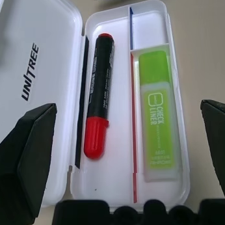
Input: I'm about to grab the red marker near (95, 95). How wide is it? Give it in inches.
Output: Approximately 0.6 inches.
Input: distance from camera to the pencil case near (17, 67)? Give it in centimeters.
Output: Approximately 19.1 centimeters.
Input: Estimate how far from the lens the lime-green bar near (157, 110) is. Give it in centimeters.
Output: Approximately 19.6 centimeters.
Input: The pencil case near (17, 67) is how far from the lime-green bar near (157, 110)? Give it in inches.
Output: Approximately 4.3 inches.
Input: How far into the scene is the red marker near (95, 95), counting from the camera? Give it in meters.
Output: Approximately 0.217 meters.
